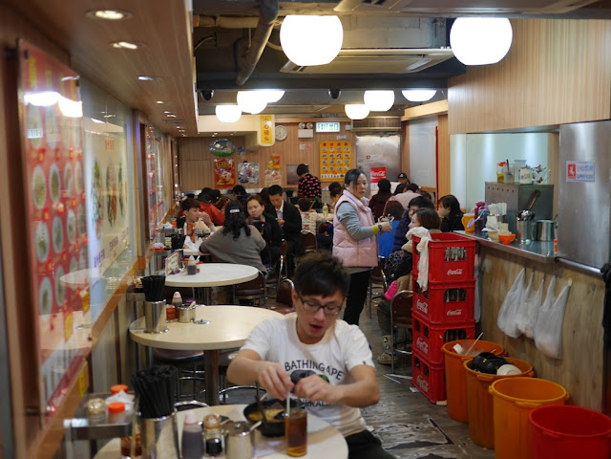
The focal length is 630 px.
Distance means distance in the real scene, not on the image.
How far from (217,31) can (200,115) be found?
6906 millimetres

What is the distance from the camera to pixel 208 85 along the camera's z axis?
256 inches

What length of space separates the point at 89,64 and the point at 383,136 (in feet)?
42.3

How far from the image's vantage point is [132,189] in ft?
17.6

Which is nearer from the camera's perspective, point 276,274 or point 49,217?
point 49,217

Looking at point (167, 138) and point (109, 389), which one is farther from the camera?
point (167, 138)

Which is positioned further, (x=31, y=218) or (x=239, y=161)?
(x=239, y=161)

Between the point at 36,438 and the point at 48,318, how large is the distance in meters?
0.34

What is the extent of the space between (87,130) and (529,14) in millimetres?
2350

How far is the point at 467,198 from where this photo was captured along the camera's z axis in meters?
8.99

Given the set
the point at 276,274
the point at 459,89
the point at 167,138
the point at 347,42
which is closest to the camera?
the point at 347,42

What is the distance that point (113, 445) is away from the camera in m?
2.42

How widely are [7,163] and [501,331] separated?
4.29 m

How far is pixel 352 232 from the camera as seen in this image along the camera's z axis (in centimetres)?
602

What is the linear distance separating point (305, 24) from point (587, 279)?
7.66 ft

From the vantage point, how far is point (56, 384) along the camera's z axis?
6.39ft

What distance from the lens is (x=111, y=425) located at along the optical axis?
2074 millimetres

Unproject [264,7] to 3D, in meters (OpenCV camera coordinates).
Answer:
(-0.20, -1.08, 3.05)

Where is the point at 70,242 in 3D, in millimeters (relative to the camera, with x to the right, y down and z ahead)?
(-824, 45, 2197)

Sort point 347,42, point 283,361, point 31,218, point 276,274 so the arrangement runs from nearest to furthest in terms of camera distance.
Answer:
1. point 31,218
2. point 283,361
3. point 347,42
4. point 276,274

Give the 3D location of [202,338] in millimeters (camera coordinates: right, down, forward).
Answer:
(-595, 634, 3639)

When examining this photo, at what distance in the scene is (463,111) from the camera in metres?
5.88

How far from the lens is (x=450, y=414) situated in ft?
15.9
